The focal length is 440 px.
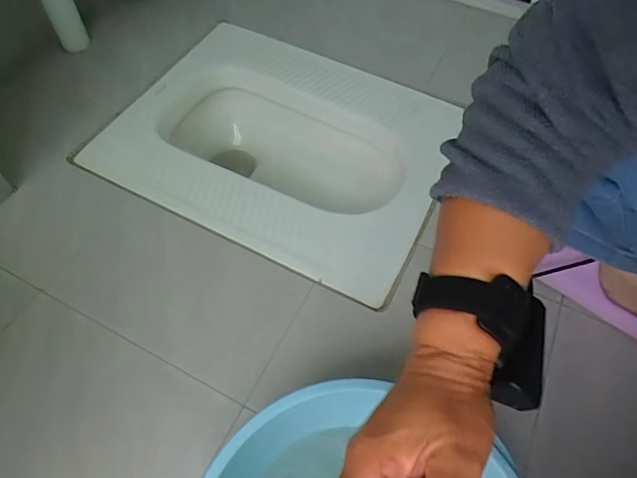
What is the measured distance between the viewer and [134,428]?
0.476 m

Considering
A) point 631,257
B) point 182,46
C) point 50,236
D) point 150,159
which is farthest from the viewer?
point 182,46

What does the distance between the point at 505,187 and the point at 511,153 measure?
0.022m

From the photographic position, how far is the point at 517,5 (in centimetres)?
96.0

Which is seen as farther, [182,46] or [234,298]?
[182,46]

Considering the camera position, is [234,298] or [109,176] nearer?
[234,298]

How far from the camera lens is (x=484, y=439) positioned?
213 millimetres

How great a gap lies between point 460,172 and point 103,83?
0.755 m

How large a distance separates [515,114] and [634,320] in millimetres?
447

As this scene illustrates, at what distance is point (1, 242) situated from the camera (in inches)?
23.40

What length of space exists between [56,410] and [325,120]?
0.600 meters

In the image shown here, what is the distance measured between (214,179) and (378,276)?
294 mm

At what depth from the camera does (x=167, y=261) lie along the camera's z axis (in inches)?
23.49

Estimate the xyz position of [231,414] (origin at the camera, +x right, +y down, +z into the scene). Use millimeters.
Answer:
(-97, 196, 490)

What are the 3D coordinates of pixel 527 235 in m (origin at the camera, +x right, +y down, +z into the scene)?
(0.120, -0.002, 0.255)

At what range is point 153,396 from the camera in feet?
1.624

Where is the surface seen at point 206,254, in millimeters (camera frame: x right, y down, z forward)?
(-154, 22, 601)

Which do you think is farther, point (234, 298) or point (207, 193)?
point (207, 193)

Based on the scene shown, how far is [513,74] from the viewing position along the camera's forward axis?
0.268 m

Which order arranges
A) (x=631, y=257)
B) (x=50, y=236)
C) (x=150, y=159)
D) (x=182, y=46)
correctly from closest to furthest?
(x=631, y=257), (x=50, y=236), (x=150, y=159), (x=182, y=46)

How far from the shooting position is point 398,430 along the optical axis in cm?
21.9

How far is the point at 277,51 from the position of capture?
844 millimetres

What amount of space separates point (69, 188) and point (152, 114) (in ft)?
0.629
